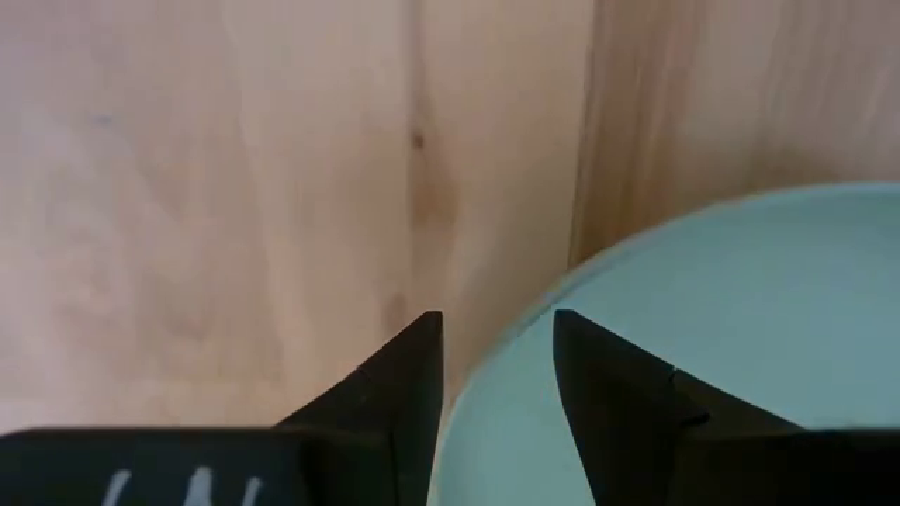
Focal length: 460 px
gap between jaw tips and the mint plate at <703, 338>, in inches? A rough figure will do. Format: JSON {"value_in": 3}
